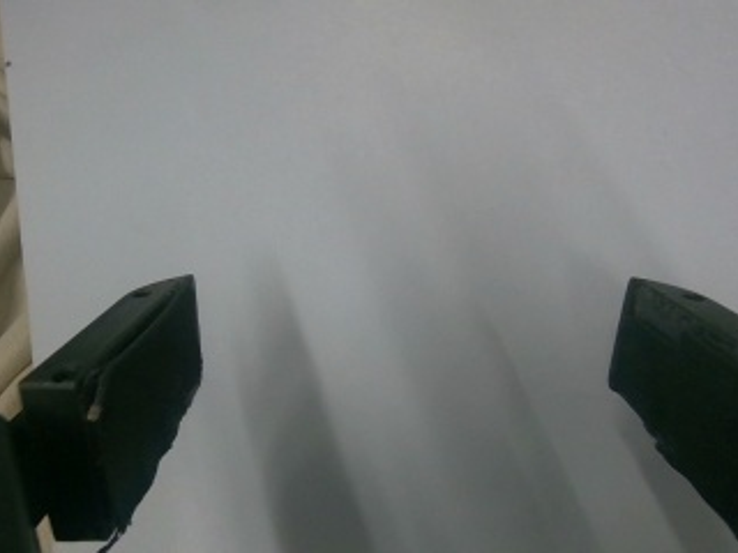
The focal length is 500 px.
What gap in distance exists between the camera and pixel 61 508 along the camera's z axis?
6.4cm

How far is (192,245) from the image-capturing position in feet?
0.466

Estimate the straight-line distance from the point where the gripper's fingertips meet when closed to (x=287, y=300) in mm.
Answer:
35

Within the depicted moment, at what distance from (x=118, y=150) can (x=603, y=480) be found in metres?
0.163

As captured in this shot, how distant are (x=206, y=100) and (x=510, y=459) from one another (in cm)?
14.0

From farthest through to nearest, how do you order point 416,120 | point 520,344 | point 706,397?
point 416,120 > point 520,344 > point 706,397

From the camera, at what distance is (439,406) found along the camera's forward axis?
122 millimetres

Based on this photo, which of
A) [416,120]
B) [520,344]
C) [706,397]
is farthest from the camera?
[416,120]

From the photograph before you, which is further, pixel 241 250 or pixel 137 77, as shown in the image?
pixel 137 77

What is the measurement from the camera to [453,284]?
135mm

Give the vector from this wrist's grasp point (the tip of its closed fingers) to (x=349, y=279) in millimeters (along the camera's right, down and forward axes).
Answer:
(-11, -6, 23)

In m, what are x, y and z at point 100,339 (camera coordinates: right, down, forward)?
(-0.038, 0.009, 0.069)

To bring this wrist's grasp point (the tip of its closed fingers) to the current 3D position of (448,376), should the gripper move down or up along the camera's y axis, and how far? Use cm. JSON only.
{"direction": "down", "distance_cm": 1.8}

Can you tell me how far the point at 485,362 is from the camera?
12.6 centimetres

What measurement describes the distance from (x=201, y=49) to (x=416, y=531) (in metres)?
0.163

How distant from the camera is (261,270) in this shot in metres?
0.138

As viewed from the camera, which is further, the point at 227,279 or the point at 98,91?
the point at 98,91

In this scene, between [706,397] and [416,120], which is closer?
[706,397]

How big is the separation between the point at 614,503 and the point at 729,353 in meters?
0.061

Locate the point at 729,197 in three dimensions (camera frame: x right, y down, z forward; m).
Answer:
(0.101, -0.022, 0.142)

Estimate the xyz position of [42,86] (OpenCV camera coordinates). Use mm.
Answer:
(-113, -66, 168)

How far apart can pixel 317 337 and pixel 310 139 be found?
0.064 meters

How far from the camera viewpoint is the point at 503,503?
0.371ft

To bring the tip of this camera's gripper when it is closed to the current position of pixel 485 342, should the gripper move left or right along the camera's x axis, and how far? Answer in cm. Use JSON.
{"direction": "right", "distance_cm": 2.4}

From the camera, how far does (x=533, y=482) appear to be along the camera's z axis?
11.5 centimetres

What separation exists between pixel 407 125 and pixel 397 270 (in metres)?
0.049

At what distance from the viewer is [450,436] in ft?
0.391
